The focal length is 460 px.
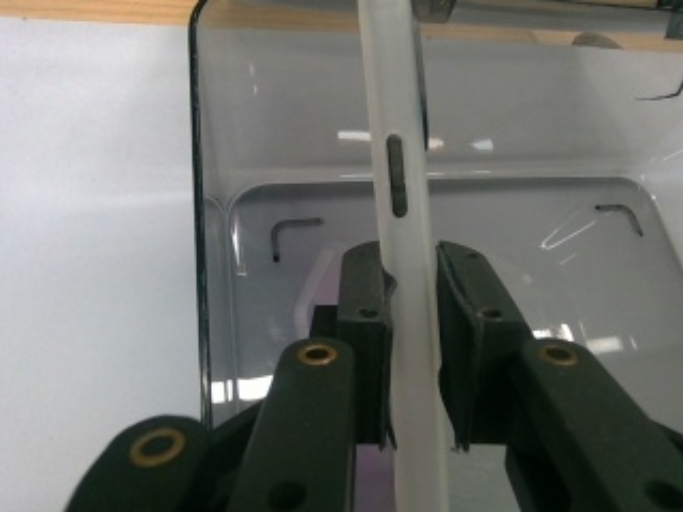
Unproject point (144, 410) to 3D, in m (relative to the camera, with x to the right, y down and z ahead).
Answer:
(-0.068, 0.053, 0.162)

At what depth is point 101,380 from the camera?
0.16 meters

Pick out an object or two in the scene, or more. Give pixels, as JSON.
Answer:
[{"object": "box", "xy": [570, 137]}, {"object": "thin flat case", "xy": [402, 161]}]

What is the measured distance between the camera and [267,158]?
0.20 metres

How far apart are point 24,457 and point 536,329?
0.20m

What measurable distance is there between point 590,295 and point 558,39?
0.382ft

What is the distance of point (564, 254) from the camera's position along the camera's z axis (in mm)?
219

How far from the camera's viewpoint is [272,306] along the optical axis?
18.4 cm

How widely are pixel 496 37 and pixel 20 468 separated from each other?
208mm

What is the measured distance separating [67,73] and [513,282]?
220mm

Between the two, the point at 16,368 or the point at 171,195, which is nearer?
the point at 16,368

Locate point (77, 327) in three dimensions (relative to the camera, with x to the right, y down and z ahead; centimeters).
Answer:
(-9.4, 2.5, 16.9)

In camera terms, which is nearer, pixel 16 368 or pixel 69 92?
pixel 16 368

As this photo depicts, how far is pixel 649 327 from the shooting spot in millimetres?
211

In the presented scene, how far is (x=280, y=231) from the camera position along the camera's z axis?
197mm

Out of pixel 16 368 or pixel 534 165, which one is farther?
pixel 534 165

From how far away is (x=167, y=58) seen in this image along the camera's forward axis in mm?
223

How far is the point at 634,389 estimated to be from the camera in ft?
0.65
